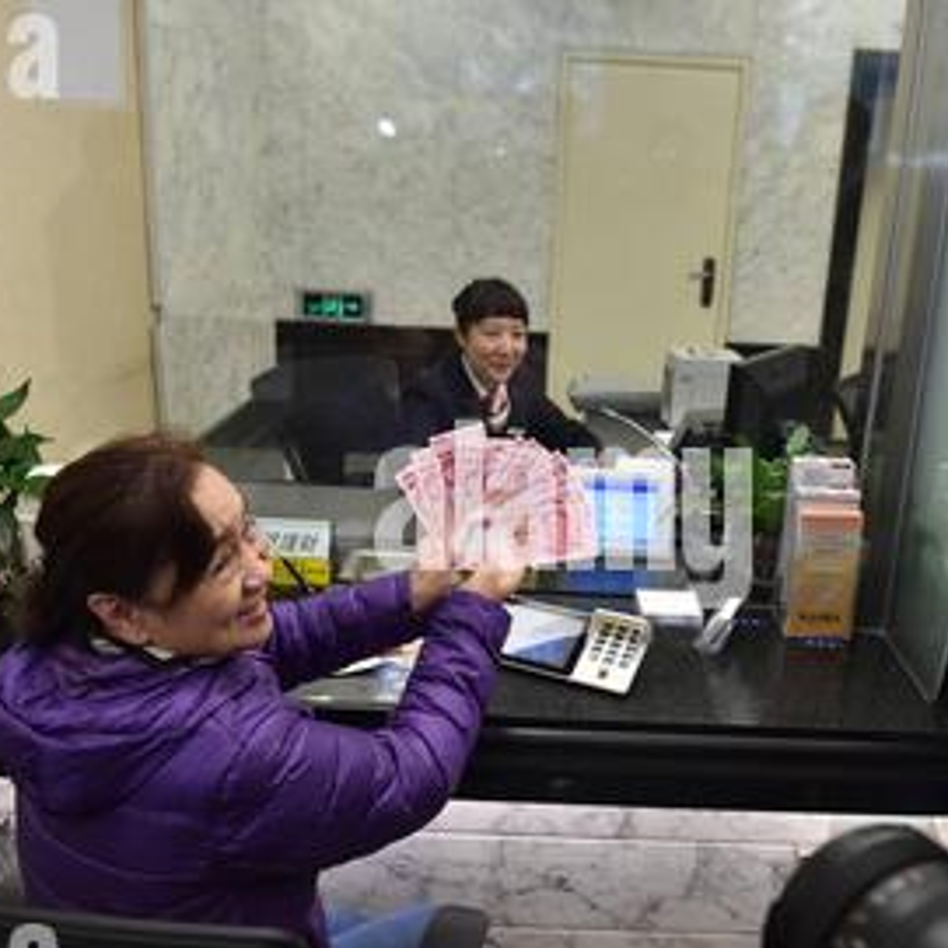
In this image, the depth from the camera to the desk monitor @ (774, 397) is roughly 3.1 m.
